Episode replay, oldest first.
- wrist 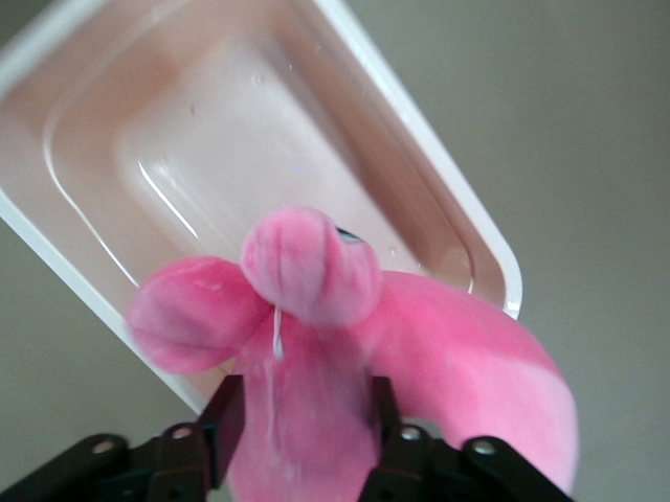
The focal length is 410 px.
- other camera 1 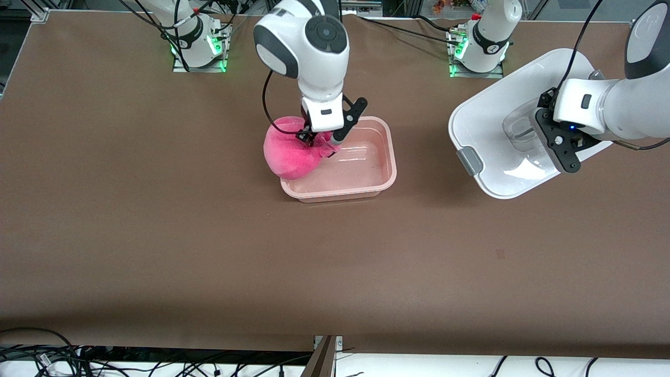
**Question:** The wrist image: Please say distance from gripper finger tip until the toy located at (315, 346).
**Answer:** Approx. 2.2 cm.

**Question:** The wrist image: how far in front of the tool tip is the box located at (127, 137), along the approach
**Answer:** Approx. 22.2 cm.

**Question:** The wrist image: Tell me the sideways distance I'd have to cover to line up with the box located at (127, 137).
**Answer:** Left: 17.9 cm.

